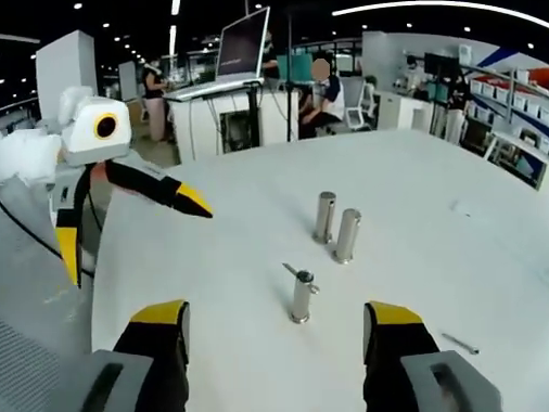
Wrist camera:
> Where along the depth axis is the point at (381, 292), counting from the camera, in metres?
0.215 metres.
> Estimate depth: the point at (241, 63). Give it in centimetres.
65.0 centimetres.
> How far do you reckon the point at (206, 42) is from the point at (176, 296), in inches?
194.9 inches.
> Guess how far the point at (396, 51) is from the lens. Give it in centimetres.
382.0 centimetres.
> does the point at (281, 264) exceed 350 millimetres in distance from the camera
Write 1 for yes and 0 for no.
0
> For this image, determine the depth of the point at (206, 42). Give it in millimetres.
3635 millimetres.
